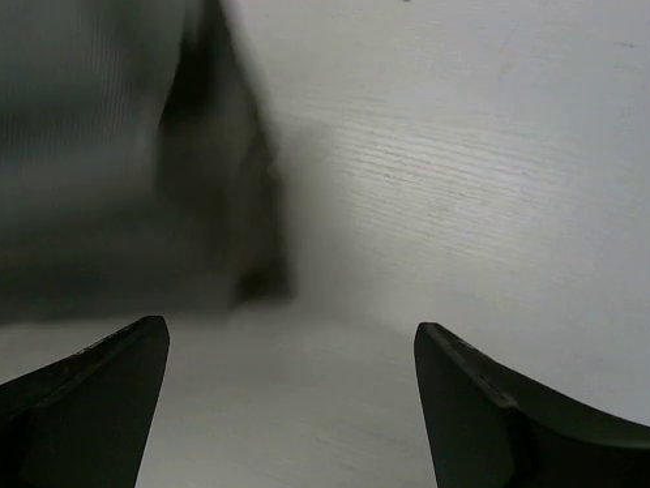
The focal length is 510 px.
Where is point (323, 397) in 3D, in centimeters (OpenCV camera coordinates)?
(-0.1, 10.5, 34.4)

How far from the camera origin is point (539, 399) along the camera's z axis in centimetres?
8.8

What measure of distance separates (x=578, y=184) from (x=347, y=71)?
0.17 meters

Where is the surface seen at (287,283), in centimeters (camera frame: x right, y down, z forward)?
(-2.6, 2.9, 36.0)

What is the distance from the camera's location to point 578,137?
0.33 meters

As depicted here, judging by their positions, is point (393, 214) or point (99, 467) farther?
point (393, 214)

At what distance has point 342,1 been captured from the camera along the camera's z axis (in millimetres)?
382

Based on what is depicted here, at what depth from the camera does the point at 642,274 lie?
309 mm

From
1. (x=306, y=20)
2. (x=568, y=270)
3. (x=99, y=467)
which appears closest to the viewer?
(x=99, y=467)

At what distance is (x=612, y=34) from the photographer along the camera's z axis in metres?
0.33

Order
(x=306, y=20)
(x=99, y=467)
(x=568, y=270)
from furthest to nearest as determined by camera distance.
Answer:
(x=306, y=20) → (x=568, y=270) → (x=99, y=467)

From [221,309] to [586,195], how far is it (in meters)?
0.26

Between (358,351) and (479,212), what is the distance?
12.2 cm

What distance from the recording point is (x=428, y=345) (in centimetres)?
13.3

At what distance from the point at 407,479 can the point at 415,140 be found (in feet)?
0.74

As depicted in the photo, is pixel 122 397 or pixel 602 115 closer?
pixel 122 397

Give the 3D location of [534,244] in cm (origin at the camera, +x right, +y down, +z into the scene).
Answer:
(13.2, 0.1, 32.6)

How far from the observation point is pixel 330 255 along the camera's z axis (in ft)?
1.17

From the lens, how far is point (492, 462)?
0.283 ft

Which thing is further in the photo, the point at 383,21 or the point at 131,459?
the point at 383,21

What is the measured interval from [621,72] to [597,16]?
0.134 feet

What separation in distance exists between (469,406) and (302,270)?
0.26m

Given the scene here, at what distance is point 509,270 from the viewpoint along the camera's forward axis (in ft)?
1.07
